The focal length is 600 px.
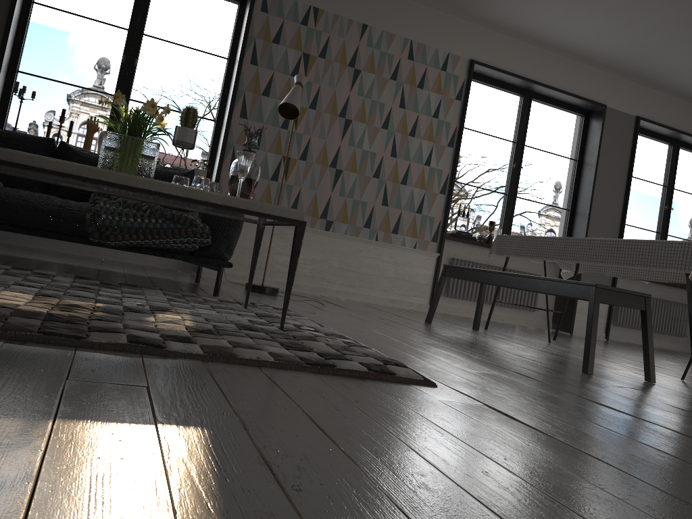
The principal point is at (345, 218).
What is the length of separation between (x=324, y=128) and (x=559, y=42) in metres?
2.72

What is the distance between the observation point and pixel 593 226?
674 centimetres

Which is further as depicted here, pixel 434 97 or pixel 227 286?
pixel 434 97

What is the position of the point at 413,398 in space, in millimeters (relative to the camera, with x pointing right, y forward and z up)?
(183, 1624, -488)

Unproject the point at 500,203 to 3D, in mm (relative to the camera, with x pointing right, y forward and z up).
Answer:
(11148, 43164, 1124)

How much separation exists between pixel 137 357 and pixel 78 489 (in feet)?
2.69

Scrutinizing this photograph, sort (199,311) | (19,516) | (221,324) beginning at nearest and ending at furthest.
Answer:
(19,516)
(221,324)
(199,311)

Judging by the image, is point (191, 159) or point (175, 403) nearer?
point (175, 403)

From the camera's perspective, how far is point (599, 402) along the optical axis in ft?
7.04

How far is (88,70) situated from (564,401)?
35870 millimetres

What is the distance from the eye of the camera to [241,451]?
0.96 metres

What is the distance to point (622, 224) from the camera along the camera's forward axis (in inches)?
270

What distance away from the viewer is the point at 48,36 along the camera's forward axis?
32.6 m

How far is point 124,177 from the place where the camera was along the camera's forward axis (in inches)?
85.8

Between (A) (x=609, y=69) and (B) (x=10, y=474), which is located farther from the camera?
(A) (x=609, y=69)

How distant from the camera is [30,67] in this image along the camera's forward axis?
32288mm

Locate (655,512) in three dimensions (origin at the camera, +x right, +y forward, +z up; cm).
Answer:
(53, 103, -51)

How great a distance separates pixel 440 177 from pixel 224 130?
220 centimetres

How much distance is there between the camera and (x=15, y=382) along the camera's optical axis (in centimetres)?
111

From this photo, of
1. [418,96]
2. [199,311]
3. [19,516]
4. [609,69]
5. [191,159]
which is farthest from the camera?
[191,159]

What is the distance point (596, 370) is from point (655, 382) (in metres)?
0.29

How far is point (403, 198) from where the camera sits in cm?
588

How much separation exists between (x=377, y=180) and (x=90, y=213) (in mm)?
3029
